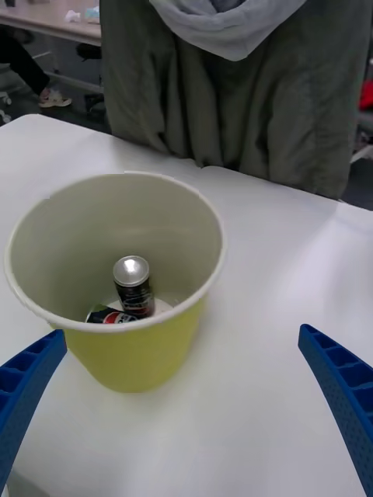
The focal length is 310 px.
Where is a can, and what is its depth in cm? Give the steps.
Pixel: (131, 278)
Edge pixels: (117, 290), (149, 285)
Span in pixels = √((149 − 117)² + (290 − 285)²) = 32 px
True span ≈ 4.2 cm
Depth = focal length × true span ÷ span in pixels = 310 × 4.2 ÷ 32 = 40.7 cm
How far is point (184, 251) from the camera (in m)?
0.398
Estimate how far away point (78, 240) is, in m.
0.370
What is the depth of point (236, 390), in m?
0.417
